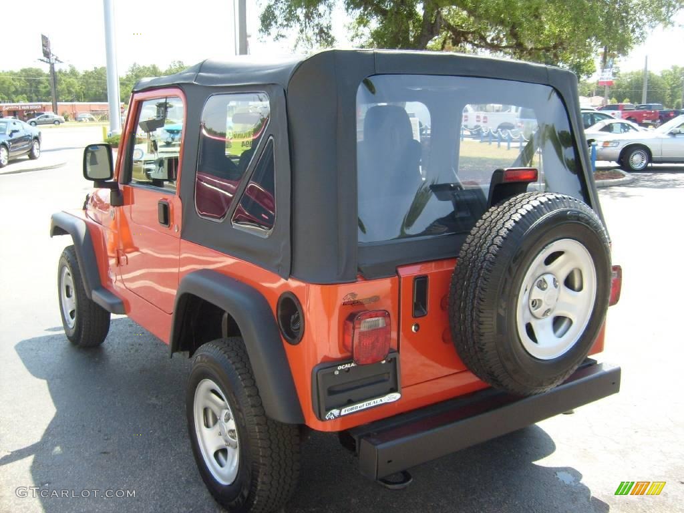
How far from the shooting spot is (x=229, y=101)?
9.60 ft

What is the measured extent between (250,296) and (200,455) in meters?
0.97

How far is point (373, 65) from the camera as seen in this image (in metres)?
2.47

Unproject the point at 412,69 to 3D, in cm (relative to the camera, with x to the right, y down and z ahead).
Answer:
(29, -76, 260)

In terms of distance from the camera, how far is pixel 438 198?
277 centimetres

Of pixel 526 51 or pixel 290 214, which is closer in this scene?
pixel 290 214

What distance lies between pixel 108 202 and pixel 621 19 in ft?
47.5

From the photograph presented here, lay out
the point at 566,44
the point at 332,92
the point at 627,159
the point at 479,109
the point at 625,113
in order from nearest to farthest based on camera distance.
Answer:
the point at 332,92 → the point at 479,109 → the point at 566,44 → the point at 627,159 → the point at 625,113

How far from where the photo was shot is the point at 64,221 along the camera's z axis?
15.8ft

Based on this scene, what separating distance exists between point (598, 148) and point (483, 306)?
17709 millimetres

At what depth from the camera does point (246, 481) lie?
2.74 m

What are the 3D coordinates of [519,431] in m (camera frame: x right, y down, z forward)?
(1.04, 1.03, 3.75)

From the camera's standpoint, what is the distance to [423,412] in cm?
268

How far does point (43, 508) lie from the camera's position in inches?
119

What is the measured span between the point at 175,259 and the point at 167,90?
94 cm

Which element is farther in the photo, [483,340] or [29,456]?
[29,456]

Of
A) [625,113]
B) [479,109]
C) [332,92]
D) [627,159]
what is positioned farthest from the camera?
[625,113]

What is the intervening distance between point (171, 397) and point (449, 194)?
2.44m

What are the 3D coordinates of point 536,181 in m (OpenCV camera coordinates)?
(0.90, -0.35, 2.96)

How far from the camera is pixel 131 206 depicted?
3.94 meters

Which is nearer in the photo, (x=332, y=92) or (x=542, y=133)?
(x=332, y=92)

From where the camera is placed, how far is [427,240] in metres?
2.65

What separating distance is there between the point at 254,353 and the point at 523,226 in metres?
1.16
